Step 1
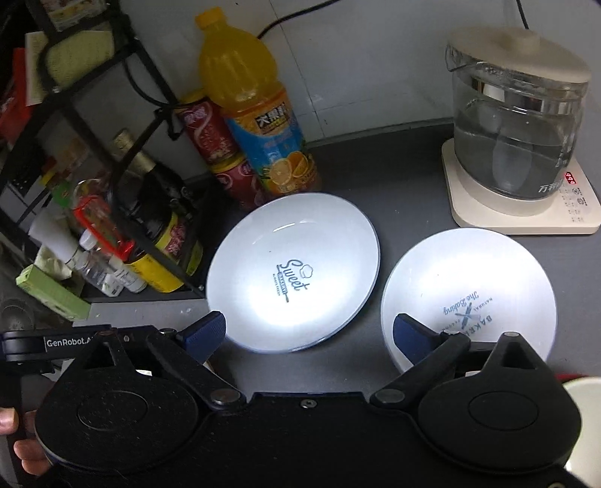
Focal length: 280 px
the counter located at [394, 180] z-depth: 35.8 cm
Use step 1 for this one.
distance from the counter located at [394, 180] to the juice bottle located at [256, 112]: 20.1 cm
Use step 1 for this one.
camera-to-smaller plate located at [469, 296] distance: 23.3 cm
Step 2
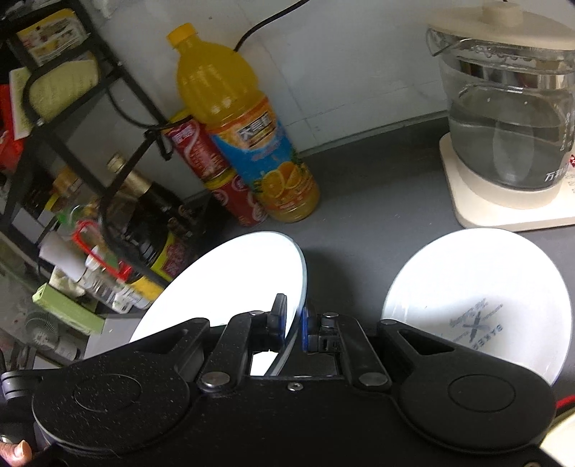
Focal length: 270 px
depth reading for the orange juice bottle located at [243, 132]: 25.3 cm
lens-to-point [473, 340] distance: 17.6 cm
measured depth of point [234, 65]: 21.8 cm
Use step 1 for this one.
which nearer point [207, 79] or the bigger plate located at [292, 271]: point [207, 79]
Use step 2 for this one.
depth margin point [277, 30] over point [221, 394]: 18.4 cm
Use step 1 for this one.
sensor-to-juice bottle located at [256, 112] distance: 26.1 cm
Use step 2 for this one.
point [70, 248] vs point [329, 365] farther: point [70, 248]
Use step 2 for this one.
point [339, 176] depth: 37.4 cm
